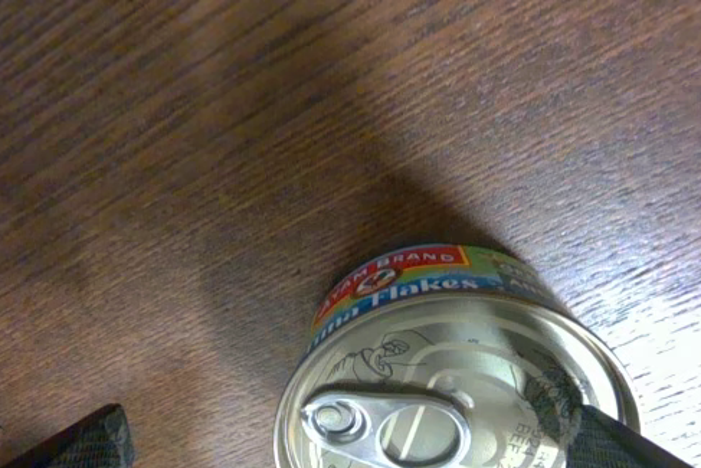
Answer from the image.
Prompt: Is the separation between the small round tin can and the tool tip below 4 centimetres?
Response: yes

